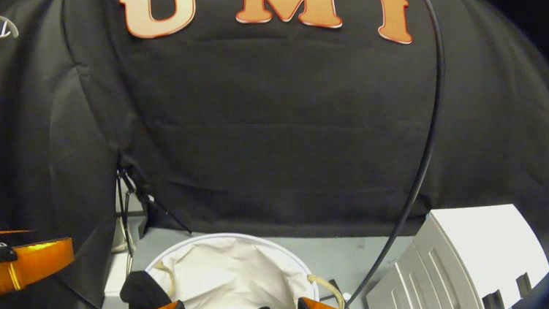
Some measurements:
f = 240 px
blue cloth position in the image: Can't see any blue cloth.
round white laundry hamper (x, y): [234, 280]
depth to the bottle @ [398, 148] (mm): Can't see any bottle.
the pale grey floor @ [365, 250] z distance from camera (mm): 1142
